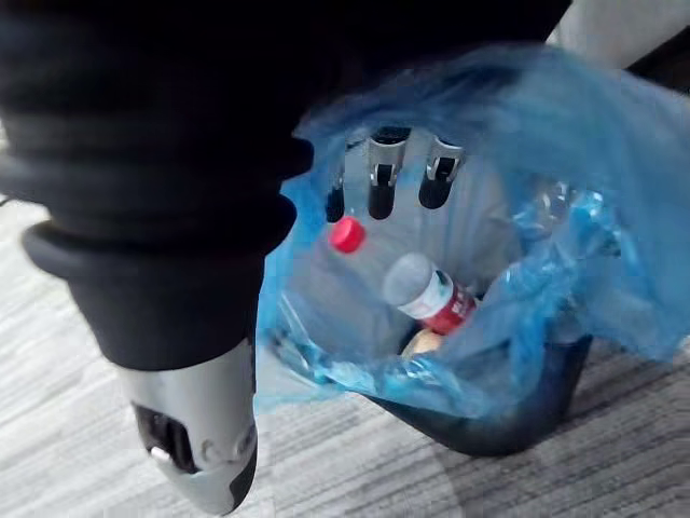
The real-world distance between the bag @ <516, 162> and point <591, 165> is approximately 2.6 cm.
The distance between the camera and point <69, 28> comes out to 6.5 cm.
The range from the camera to point <553, 167> is 12.1 cm.
